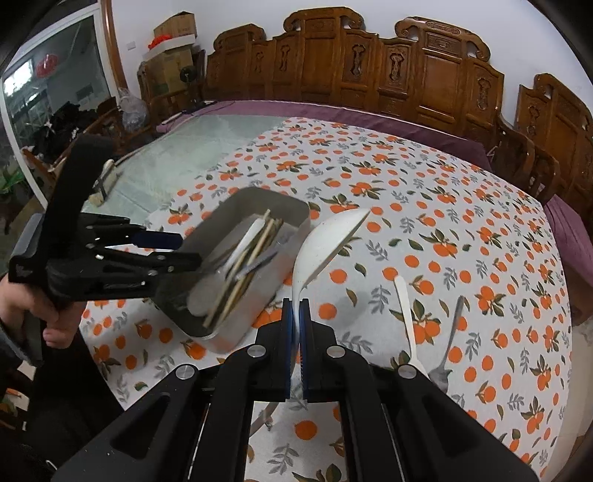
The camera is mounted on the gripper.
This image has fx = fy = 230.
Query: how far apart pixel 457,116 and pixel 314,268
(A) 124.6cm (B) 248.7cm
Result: A
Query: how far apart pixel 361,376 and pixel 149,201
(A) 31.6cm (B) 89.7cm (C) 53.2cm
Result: C
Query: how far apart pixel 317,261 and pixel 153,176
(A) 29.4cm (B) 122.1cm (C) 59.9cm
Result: C
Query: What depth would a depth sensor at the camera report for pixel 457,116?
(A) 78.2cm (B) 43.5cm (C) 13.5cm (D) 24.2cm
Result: A
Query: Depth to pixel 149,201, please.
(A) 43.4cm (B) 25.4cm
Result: A
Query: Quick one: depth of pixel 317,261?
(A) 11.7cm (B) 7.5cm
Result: A
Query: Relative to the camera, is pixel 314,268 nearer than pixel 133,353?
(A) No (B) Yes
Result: B
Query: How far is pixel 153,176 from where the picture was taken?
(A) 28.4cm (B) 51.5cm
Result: B
